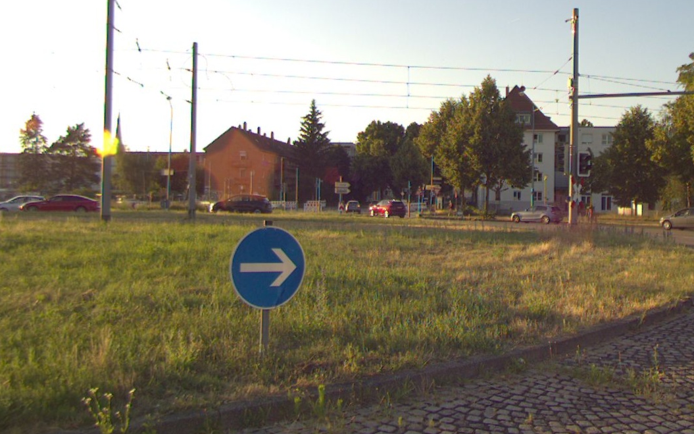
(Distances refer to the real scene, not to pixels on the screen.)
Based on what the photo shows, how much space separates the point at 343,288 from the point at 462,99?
169 ft

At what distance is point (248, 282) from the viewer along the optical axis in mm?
4917

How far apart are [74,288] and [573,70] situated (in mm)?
21724

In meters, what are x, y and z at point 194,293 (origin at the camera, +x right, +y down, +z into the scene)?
(-1.62, 0.79, 7.29)

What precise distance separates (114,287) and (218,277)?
2.69 meters

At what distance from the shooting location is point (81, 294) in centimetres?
723

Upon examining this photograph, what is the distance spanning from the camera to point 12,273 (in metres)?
8.13

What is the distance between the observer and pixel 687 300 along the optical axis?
25.9 feet

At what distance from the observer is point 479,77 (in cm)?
5691

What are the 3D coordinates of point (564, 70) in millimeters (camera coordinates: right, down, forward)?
(8770, -5638, 25025)

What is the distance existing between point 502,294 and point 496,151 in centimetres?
4810

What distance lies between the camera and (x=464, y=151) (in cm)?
5591

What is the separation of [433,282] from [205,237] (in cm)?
644

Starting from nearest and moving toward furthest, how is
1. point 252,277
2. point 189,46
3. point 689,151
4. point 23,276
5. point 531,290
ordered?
1. point 252,277
2. point 531,290
3. point 23,276
4. point 189,46
5. point 689,151

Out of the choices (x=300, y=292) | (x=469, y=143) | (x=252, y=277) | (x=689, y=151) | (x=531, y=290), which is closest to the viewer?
(x=252, y=277)

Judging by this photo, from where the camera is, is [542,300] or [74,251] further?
[74,251]

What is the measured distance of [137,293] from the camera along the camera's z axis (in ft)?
23.6

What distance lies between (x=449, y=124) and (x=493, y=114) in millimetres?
4389

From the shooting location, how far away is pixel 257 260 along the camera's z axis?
4.94 meters

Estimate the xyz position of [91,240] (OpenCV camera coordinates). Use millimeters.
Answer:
(-4747, 392, 12907)

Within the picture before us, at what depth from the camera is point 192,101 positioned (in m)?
34.0

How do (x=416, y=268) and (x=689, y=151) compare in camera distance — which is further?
(x=689, y=151)

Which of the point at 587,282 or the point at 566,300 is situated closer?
the point at 566,300
